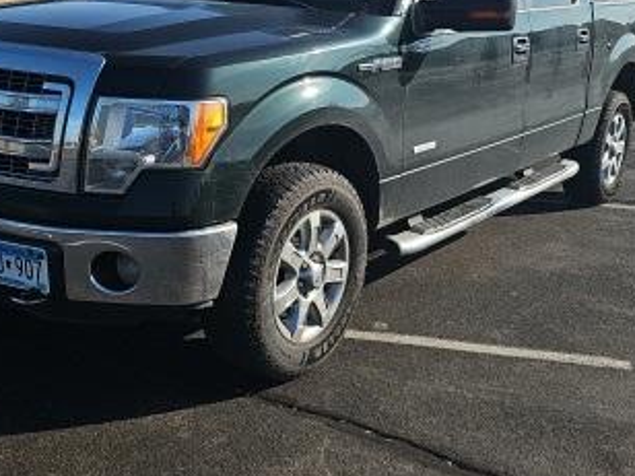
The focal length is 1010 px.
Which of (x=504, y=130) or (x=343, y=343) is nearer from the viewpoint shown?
(x=343, y=343)

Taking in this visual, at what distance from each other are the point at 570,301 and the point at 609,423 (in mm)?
1520

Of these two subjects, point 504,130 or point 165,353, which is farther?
point 504,130

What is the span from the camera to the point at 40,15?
4127mm

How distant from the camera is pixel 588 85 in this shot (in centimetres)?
675

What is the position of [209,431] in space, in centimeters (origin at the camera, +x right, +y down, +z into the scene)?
(-40, 70, 373)

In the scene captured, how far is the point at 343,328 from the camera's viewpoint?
4.38 meters

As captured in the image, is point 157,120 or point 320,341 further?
point 320,341

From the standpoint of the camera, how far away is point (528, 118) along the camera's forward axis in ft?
19.2

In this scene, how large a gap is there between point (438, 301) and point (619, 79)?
10.8 ft

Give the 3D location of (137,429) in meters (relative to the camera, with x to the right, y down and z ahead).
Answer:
(-0.66, 0.70, 3.72)

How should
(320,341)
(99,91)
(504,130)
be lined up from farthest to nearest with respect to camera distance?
(504,130) > (320,341) > (99,91)

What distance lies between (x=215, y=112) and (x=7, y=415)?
1377 millimetres

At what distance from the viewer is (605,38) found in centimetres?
694

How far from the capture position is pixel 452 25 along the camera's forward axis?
454 centimetres

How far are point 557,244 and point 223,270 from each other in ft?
11.3

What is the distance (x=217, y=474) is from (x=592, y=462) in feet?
4.34

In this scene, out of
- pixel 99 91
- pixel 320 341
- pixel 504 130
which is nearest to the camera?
pixel 99 91

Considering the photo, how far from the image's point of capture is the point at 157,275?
11.5ft

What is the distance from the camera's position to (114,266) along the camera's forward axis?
11.7 ft

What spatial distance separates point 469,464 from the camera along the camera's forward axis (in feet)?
11.8

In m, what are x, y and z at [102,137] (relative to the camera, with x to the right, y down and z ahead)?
(-0.75, -0.35, 3.48)

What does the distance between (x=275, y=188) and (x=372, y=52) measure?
0.85 meters
